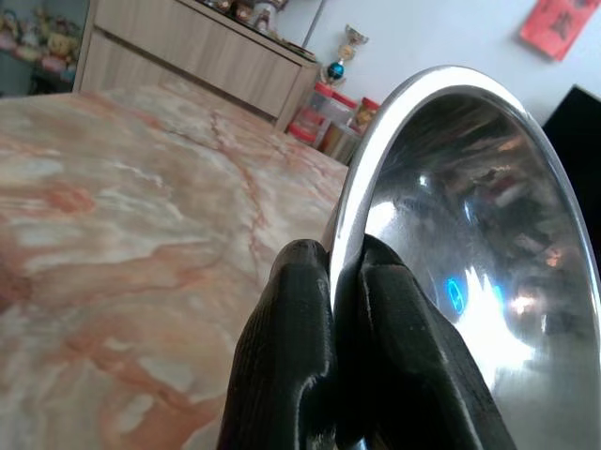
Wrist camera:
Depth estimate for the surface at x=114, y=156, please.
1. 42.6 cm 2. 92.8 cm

1

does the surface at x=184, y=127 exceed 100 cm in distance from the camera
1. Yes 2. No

2

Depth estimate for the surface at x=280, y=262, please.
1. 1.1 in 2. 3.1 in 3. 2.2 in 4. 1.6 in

2

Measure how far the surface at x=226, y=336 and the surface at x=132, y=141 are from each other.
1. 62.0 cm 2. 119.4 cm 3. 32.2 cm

3

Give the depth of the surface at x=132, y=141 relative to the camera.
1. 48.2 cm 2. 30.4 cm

1

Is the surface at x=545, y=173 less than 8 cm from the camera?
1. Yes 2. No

2

